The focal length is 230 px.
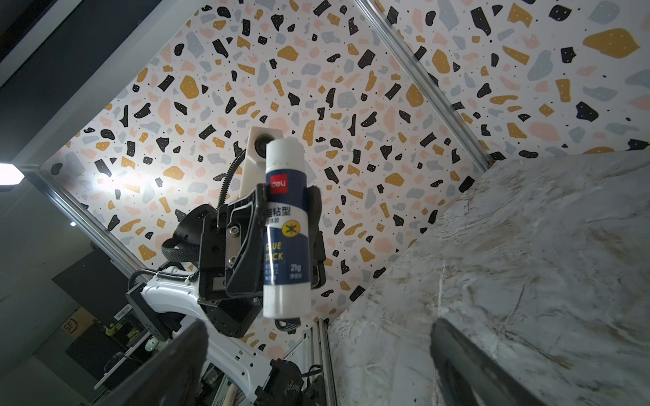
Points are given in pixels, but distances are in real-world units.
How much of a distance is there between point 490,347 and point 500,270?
0.459 feet

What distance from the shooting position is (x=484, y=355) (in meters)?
0.07

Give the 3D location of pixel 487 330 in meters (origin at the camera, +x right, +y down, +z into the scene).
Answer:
(0.266, 0.193, 0.362)

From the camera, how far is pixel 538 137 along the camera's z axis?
556mm

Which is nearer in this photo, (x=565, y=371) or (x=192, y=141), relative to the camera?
(x=565, y=371)

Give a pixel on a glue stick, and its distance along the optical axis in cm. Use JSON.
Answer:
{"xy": [287, 224], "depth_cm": 11.8}

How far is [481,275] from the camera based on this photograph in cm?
44.1

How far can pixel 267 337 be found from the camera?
2.552 feet

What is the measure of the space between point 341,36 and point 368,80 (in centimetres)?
15.2

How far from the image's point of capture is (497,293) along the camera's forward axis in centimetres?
39.4

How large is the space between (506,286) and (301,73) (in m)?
0.72

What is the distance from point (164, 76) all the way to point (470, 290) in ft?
3.20

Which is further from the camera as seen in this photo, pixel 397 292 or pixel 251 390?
pixel 397 292

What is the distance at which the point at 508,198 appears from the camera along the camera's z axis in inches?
21.35

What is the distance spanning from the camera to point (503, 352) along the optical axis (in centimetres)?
32.4

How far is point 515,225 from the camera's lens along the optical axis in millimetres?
471

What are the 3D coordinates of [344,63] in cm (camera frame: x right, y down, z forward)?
(7.7, -40.7, 72.0)

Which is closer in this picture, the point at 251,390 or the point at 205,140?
the point at 251,390
